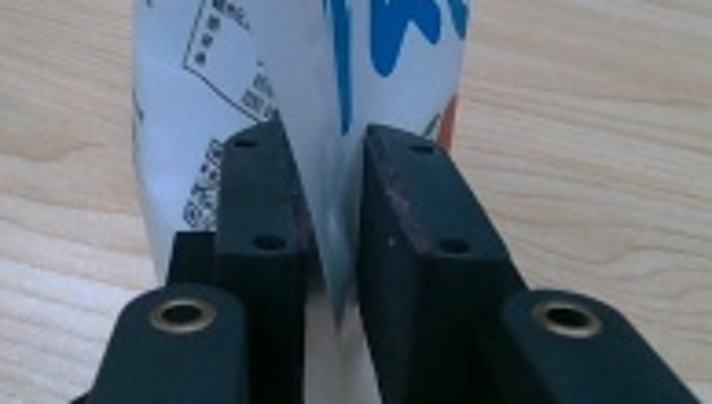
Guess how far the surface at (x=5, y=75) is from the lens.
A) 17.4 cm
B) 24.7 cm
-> B
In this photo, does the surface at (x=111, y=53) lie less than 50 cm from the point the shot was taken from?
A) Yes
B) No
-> A
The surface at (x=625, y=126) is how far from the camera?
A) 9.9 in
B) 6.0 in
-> A
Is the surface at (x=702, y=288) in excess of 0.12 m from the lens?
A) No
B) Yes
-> B
